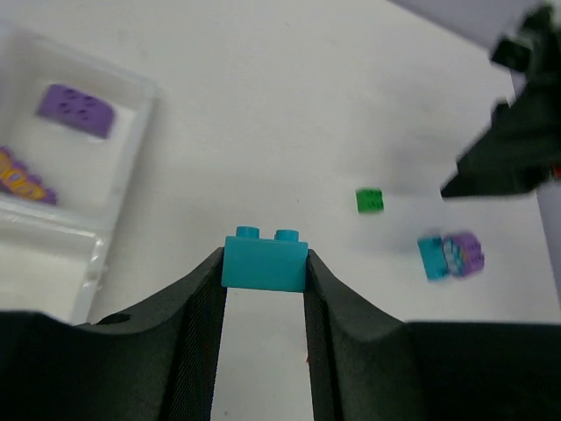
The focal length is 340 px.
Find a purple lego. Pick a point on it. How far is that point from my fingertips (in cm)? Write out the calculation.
Where the fingertips would meet: pixel (265, 253), depth ≈ 14.9 cm
Purple lego: pixel (67, 105), depth ≈ 31.9 cm
Ahead = object depth - fingertip depth = 31.9 - 14.9 = 17.0 cm
Right of the fingertips ≈ -19.4 cm
Down from the fingertips ≈ -11.8 cm
Total distance = √(ahead² + right² + down²) = √(17.0² + (-19.4)² + (-11.8)²) = 28.4 cm
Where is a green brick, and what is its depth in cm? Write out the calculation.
Pixel: (369, 197)
Edge pixels: (357, 200), (382, 200)
Apparent size = 382 - 357 = 25 px
Real size ≈ 3.6 cm
Depth = focal length × real size / apparent size = 340 × 3.6 / 25 = 49.0 cm
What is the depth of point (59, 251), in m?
0.31
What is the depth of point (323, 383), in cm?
7.7
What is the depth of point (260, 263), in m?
0.13
